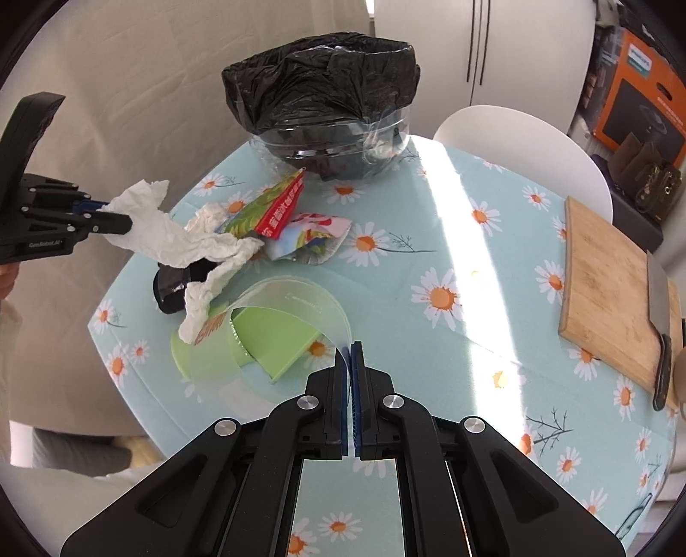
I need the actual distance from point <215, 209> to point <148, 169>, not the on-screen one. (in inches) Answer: approx. 14 in
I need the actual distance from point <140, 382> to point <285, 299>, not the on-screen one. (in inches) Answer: approx. 10 in
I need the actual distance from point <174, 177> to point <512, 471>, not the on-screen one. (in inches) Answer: approx. 29 in
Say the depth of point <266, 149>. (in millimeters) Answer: approx. 288 mm
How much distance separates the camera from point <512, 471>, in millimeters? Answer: approx. 45 mm
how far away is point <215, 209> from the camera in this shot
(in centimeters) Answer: approx. 31 cm
